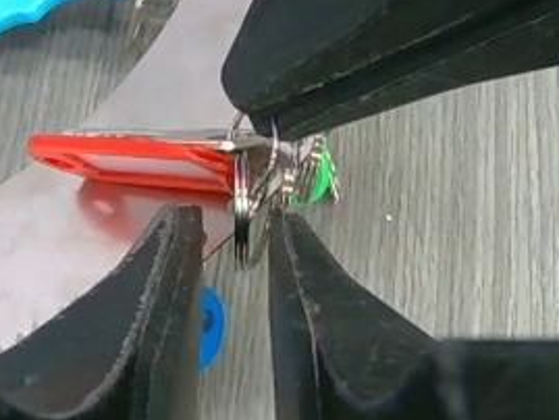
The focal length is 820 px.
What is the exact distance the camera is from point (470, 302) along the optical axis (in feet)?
0.776

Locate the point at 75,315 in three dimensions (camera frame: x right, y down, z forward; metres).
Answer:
(-0.024, 0.012, 0.095)

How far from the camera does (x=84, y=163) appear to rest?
15.9cm

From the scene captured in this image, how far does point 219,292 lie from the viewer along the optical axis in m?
0.225

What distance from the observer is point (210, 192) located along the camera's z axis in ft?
0.519

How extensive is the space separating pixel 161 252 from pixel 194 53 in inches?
3.08

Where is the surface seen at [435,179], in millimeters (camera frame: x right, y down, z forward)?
(46, -9, 242)

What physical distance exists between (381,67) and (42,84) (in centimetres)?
13.9

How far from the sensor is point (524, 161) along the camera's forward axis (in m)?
0.248

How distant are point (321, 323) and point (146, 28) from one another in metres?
0.165

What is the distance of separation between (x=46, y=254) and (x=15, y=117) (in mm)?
63

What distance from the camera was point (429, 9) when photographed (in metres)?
0.100

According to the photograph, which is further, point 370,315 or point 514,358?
point 370,315

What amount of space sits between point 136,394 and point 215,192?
9.0 centimetres

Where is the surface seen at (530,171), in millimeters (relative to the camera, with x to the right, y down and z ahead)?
(75, -12, 248)

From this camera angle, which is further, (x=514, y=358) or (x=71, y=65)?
(x=71, y=65)

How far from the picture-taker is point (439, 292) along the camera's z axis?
0.235m

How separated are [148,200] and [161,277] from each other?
0.204 feet

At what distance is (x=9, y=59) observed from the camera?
22.7 centimetres

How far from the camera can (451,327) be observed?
23.4 centimetres

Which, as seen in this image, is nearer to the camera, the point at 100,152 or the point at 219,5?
the point at 100,152

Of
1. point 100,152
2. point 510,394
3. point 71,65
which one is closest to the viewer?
point 510,394

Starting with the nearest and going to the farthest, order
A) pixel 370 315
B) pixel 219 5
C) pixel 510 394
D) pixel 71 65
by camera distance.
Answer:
1. pixel 510 394
2. pixel 370 315
3. pixel 219 5
4. pixel 71 65
